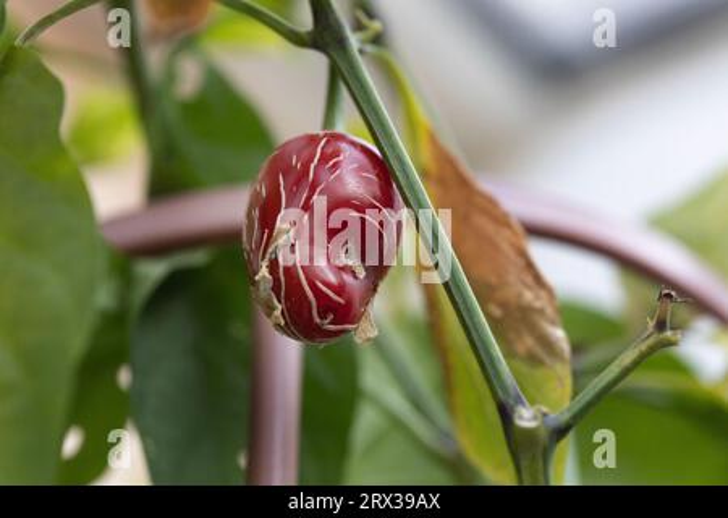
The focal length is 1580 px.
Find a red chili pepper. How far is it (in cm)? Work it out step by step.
Position in the image: (321, 235)
Edges: (313, 342), (330, 131)
Size in the image = sqrt((330 - 313)**2 + (342 - 131)**2) = 212 px
Actual size ~ 2.5 cm
Depth = focal length * actual size / size in the image = 1580 * 2.5 / 212 = 18.6 cm
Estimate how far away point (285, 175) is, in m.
0.187
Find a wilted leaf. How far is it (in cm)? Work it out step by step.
Position in the image: (495, 295)
Edges: (392, 62), (512, 479)
Size in the image = sqrt((512 - 392)**2 + (479 - 62)**2) = 434 px
Actual size ~ 6.3 cm
Depth = focal length * actual size / size in the image = 1580 * 6.3 / 434 = 22.9 cm
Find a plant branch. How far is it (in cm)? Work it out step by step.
Position in the image: (618, 368)
Edges: (552, 439), (678, 300)
Size in the image = sqrt((678 - 552)**2 + (439 - 300)**2) = 188 px
Actual size ~ 2.2 cm
Depth = focal length * actual size / size in the image = 1580 * 2.2 / 188 = 18.5 cm
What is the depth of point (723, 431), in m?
0.315
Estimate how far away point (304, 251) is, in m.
0.182
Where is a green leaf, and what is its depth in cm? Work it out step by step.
Position in the image: (194, 374)
Edges: (186, 483), (214, 253)
Size in the image = sqrt((214 - 186)**2 + (483 - 253)**2) = 232 px
Actual size ~ 4.2 cm
Depth = focal length * actual size / size in the image = 1580 * 4.2 / 232 = 28.6 cm
